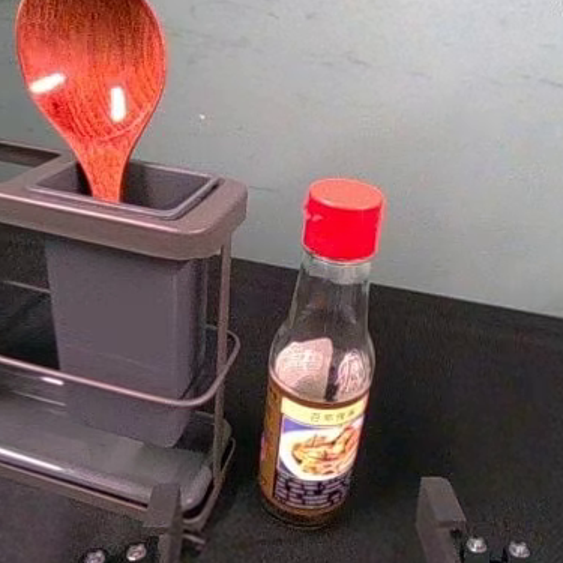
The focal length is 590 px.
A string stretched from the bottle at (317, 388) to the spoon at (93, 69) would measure 6 inches.
